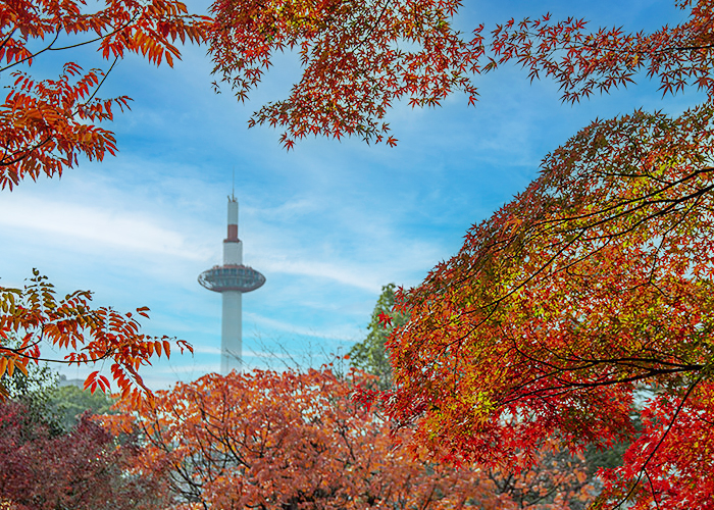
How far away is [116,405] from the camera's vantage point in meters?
9.48

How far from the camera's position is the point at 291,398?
27.6 feet

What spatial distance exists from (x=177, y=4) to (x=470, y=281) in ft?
9.20

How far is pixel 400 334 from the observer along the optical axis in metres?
4.23

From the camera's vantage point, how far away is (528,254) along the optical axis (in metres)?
3.82

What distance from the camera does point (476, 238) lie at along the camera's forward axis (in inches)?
153

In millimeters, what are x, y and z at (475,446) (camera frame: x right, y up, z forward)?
(1008, -1622, 4699)

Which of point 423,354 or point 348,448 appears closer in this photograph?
point 423,354

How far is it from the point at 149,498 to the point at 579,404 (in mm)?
7214

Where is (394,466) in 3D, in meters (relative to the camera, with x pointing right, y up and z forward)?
(0.49, -2.76, 7.23)

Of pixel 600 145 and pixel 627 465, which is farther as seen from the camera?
pixel 627 465

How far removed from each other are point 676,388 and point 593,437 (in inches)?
34.1

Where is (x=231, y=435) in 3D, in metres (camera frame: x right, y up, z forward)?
(-1.94, -2.78, 8.55)

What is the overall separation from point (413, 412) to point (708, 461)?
2151 millimetres

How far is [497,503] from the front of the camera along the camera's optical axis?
22.4 feet

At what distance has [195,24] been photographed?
13.1 feet

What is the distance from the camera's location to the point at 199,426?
861 centimetres

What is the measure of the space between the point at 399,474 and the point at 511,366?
12.1 feet

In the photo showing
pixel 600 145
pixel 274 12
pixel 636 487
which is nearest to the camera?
pixel 600 145

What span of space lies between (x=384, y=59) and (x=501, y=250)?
2.91 m

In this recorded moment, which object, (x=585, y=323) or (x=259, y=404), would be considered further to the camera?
(x=259, y=404)

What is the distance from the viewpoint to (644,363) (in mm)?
4121

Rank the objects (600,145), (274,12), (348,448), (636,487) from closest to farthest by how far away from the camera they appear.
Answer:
(600,145) < (636,487) < (274,12) < (348,448)
